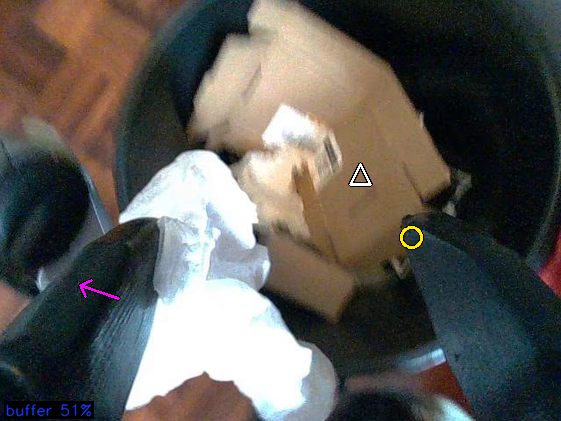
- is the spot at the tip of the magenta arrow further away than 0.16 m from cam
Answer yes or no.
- No.
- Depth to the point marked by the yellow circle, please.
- About 0.095 m.
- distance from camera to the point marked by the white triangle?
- About 0.342 m.
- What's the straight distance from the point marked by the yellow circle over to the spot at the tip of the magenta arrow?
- About 0.078 m.
